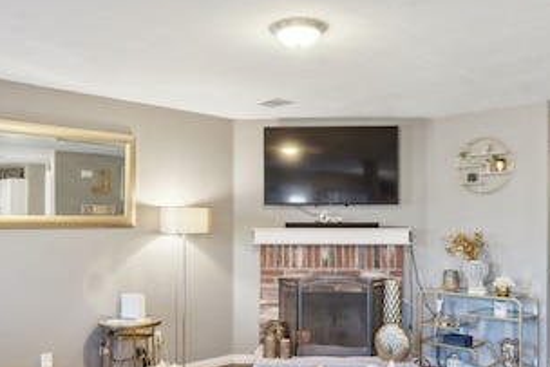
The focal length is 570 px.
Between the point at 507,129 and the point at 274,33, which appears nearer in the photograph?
the point at 274,33

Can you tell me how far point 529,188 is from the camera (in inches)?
191

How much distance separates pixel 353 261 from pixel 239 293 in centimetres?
112

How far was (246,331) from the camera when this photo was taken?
5.36m

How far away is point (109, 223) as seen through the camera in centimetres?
453

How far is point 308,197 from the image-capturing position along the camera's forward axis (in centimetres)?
536

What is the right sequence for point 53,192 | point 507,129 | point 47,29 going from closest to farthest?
1. point 47,29
2. point 53,192
3. point 507,129

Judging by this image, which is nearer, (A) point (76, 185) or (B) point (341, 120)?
(A) point (76, 185)

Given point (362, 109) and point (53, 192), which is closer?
point (53, 192)

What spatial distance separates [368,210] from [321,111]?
1.08m

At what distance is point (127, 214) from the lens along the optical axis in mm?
4644

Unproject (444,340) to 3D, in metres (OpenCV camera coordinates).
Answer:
(1.48, 1.39, 4.99)

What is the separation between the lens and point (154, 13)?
2828mm

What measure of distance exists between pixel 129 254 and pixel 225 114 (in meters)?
1.55

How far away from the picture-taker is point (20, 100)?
13.5 ft

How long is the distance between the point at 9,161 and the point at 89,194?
647 mm

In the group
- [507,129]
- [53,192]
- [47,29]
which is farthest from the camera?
[507,129]

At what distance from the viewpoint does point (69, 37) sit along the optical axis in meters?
3.15

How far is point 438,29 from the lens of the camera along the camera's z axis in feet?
10.1

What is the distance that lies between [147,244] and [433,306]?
2678 millimetres

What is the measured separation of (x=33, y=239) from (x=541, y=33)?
3.54 metres

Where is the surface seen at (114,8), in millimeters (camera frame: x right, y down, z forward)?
(-763, -826, 2754)

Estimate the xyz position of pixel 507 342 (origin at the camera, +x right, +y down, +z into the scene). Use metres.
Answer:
(1.94, 1.34, 4.77)
